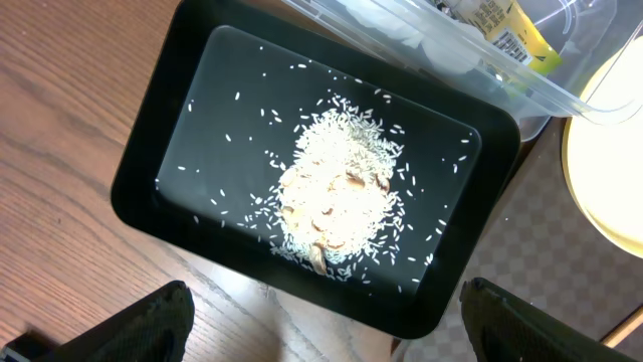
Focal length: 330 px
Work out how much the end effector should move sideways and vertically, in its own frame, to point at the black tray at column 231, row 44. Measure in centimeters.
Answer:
Left: 7.8 cm; up: 5.5 cm.
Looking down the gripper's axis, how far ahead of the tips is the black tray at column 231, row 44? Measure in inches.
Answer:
8.9 in.
